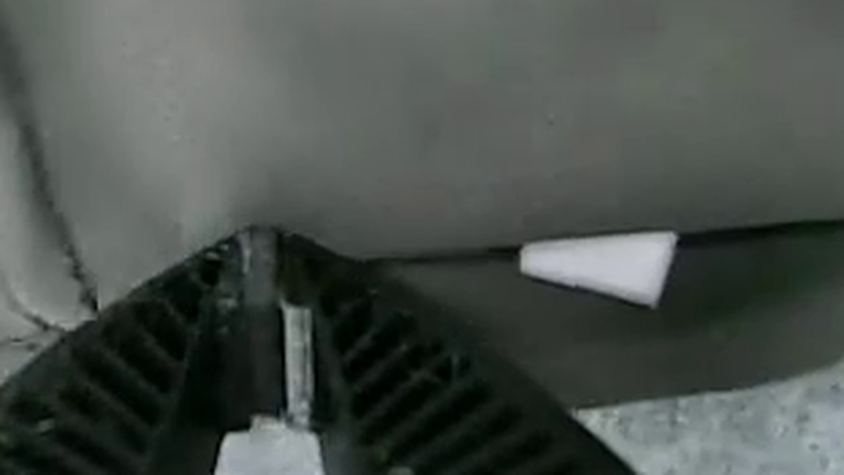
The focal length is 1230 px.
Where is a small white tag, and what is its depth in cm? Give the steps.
Location: (625, 270)
Opposite edges: (522, 270), (668, 270)
Span in the image = 668 − 522 = 146 px
True span ≈ 1.5 cm
Distance from the camera = focal length × true span ÷ span in the image = 1230 × 1.5 ÷ 146 = 12.6 cm
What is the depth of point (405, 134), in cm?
12.2
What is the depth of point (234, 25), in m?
0.121
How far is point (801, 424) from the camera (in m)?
0.131
